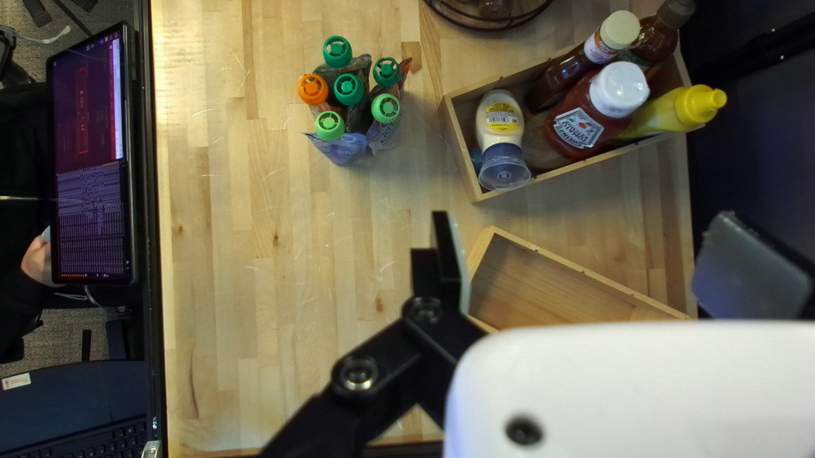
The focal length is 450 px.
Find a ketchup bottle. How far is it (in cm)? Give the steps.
Location: (590, 118)
Edges: (574, 86), (620, 132)
Apparent span = √((620 - 574)² + (132 - 86)²) = 65 px
True span ≈ 7.1 cm
Distance from the camera = focal length · true span / apparent span = 450 · 7.1 / 65 = 49.2 cm
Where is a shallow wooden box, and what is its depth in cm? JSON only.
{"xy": [459, 102], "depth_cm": 60.7}
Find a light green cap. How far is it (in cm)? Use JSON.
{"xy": [329, 124], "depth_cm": 48.8}
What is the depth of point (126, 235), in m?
0.609
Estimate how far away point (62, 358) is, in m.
1.487
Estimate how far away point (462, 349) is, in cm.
9.3
